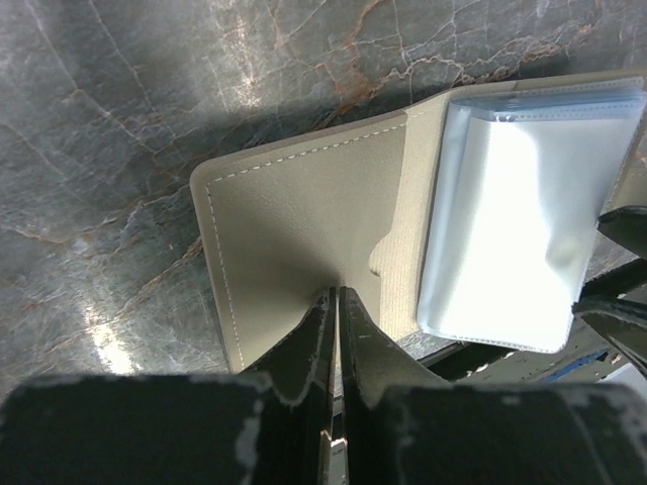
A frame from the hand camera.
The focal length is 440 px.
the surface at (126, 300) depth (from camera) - 12.0 cm
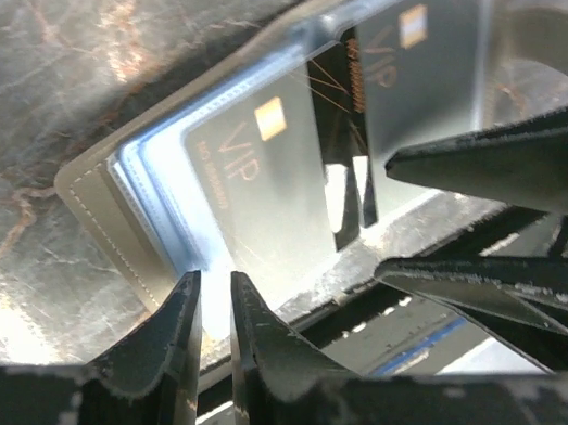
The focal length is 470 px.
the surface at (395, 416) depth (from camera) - 3.2 cm
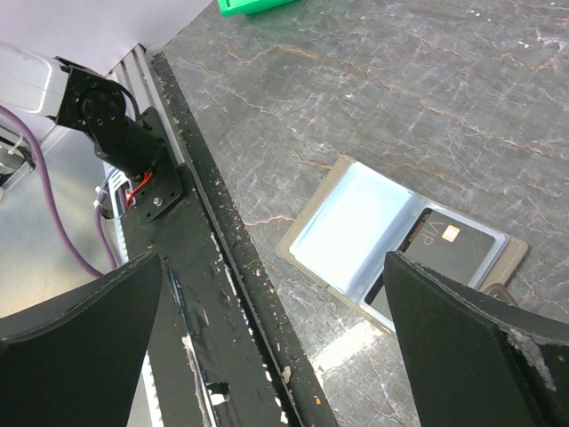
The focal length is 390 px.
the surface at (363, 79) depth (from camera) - 38.6 cm
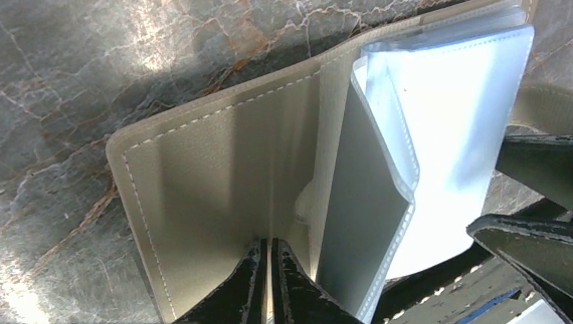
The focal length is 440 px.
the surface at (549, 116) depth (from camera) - 19.3 cm
